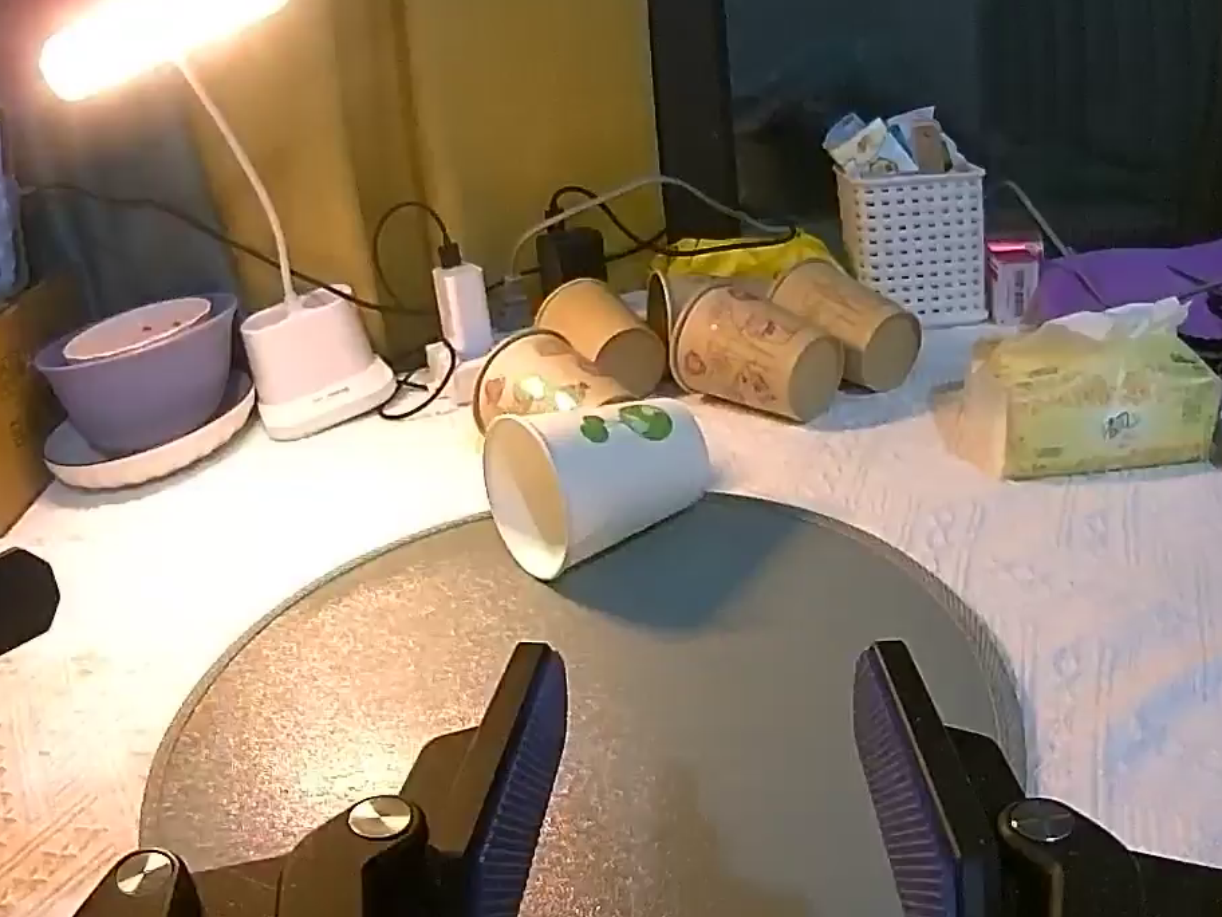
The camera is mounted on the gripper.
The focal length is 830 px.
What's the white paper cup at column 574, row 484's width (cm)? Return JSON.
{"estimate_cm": 5.7}
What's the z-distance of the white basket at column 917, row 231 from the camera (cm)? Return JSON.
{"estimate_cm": 55.8}
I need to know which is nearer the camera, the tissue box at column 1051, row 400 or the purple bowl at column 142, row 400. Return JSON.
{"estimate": "tissue box"}
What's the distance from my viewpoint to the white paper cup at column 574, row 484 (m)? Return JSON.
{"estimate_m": 0.317}
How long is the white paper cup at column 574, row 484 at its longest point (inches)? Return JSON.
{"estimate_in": 3.9}
